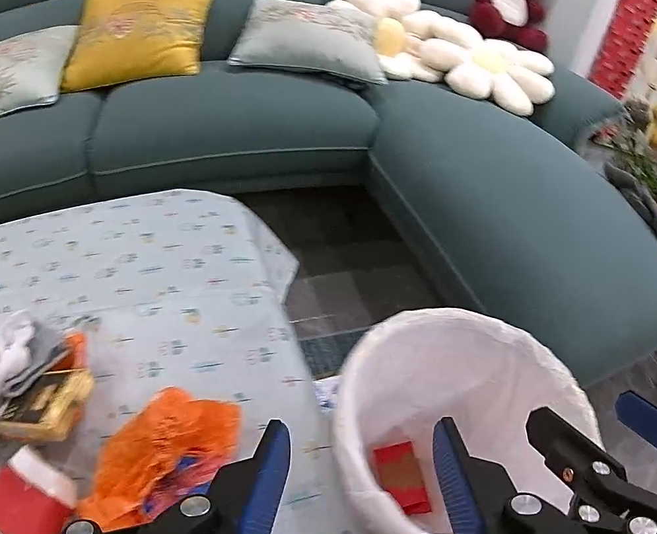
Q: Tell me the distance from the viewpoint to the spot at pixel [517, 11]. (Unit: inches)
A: It's 56.2 in away.
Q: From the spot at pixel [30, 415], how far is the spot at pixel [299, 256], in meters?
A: Close to 0.931 m.
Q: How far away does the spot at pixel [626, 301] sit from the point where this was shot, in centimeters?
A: That's 59.2 cm.
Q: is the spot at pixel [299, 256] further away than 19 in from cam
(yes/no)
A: Yes
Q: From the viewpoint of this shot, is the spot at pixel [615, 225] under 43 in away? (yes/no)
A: Yes
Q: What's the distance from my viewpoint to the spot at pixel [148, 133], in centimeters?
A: It's about 80.2 cm away.
